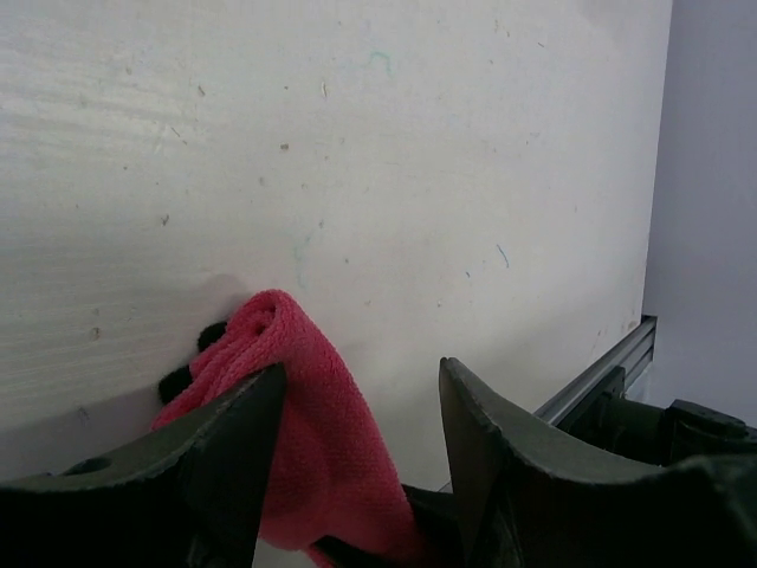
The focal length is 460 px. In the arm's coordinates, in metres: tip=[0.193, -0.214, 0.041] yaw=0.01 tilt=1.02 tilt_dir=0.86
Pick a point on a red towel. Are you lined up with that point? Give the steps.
Red towel: at (335, 485)
Where the gripper would land if lowered vertically: (338, 357)
Error right in the image ≈ -0.005 m
Error up in the image ≈ -0.043 m
Image right, in the arm's axes = (cos(yaw), sin(yaw)) = (cos(0.01), sin(0.01)) = (1.000, 0.010)
Image up, in the arm's axes = (-sin(yaw), cos(yaw)) = (-0.010, 1.000)
Move = error right * image right + error up * image up = -0.005 * (1.000, 0.010) + (-0.043) * (-0.010, 1.000) = (-0.005, -0.043) m
Goal = tip + move = (0.193, -0.214) + (-0.005, -0.043) = (0.188, -0.257) m
Distance to move = sqrt((-0.005)^2 + (-0.043)^2) = 0.043 m
Lined up (within 0.02 m)? 0.043 >= 0.02, so no
